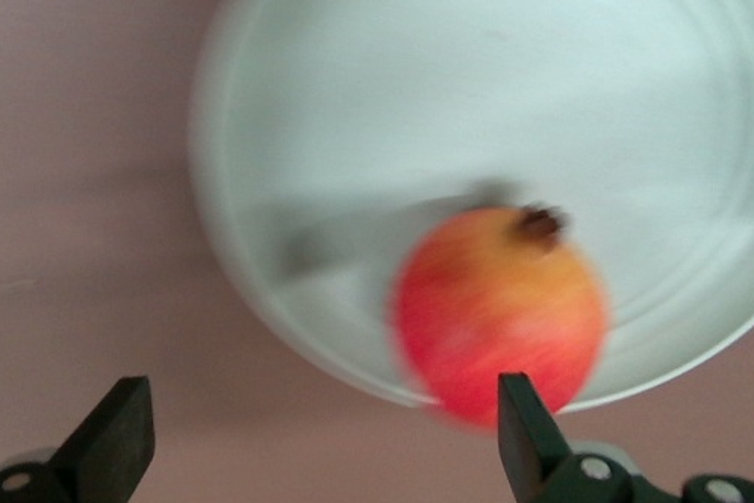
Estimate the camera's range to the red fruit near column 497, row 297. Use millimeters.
197 millimeters
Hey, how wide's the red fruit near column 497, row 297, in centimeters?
7.3 centimeters
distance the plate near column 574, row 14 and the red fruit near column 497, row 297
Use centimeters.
10.5 centimeters
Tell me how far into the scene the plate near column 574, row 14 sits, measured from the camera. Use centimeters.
21.0 centimeters
